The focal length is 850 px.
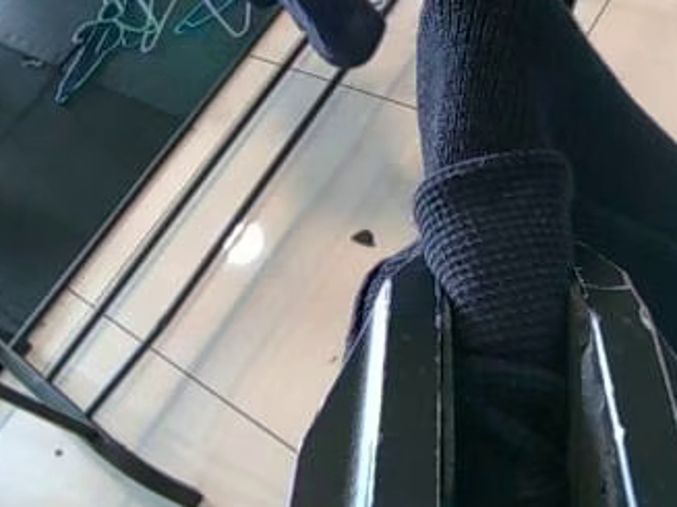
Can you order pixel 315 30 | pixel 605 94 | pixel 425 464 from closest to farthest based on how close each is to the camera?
1. pixel 425 464
2. pixel 605 94
3. pixel 315 30

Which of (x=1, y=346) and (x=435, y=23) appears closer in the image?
(x=435, y=23)

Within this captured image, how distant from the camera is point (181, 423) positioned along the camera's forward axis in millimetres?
1246

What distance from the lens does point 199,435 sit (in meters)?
1.224

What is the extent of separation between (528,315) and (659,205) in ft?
0.157

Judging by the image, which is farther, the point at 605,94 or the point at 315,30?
the point at 315,30

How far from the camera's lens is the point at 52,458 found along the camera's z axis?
1.309 meters

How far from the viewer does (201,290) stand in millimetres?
1349

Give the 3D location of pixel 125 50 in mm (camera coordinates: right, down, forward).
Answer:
(-431, -415, 1736)

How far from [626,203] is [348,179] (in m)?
1.232

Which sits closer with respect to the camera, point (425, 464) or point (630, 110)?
point (425, 464)

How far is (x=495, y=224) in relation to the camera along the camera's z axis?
8.4 cm

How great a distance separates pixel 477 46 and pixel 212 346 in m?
1.225

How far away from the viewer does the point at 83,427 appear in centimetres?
111.6

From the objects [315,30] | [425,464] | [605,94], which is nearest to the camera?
[425,464]

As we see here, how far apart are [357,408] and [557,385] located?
0.020 meters

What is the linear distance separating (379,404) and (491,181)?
0.026m

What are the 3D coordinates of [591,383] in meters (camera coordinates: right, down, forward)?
(0.023, 0.012, 0.075)

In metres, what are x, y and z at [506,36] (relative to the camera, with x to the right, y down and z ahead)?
(0.018, -0.024, 0.089)

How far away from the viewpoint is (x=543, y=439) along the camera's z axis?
7.9 cm

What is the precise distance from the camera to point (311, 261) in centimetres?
129.1

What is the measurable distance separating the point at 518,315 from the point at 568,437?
12mm

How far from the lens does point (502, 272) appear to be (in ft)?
0.273
